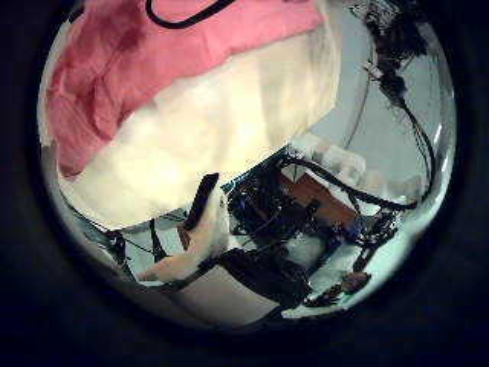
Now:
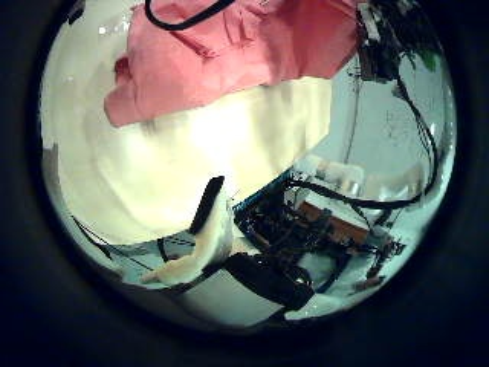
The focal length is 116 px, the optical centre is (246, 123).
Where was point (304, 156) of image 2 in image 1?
[303, 134]
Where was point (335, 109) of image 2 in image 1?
[345, 80]
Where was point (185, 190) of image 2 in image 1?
[161, 179]
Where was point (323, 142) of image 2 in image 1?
[327, 118]
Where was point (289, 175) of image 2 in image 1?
[285, 152]
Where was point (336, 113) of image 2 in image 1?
[347, 86]
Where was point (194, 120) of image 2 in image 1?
[150, 112]
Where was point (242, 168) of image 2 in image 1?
[220, 154]
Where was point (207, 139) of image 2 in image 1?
[169, 130]
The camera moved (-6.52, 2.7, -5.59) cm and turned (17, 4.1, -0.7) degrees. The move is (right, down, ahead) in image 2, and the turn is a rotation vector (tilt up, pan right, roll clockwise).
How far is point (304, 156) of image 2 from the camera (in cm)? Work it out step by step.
Same point in image 1: (303, 134)
Lens distortion: too large to triangulate
Depth by eye ≈ 48.1 cm
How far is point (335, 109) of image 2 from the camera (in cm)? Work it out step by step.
Same point in image 1: (345, 80)
Lens distortion: too large to triangulate
Depth by eye ≈ 94.9 cm
